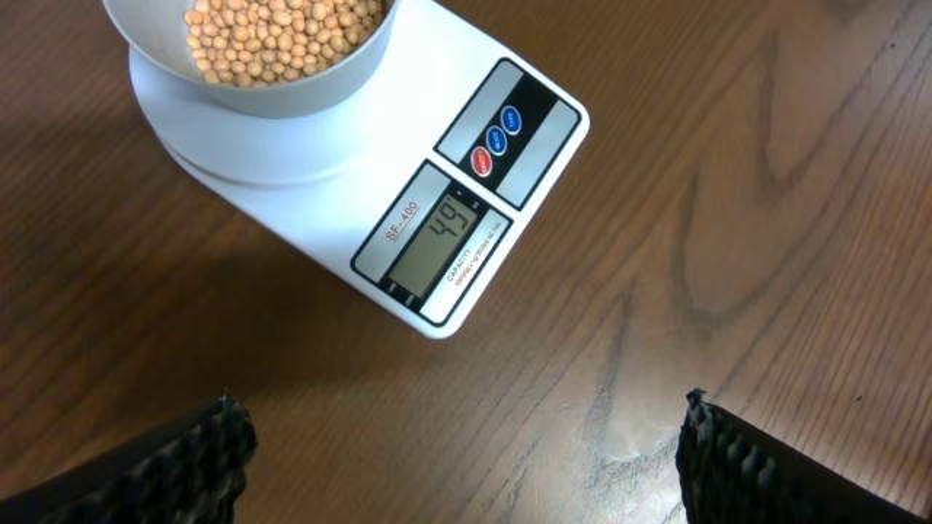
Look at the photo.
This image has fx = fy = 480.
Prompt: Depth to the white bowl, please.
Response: 0.188 m

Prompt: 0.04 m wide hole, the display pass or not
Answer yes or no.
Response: Yes

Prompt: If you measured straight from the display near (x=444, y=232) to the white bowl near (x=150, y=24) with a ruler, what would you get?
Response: 0.150 m

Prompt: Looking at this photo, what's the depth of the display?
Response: 0.237 m

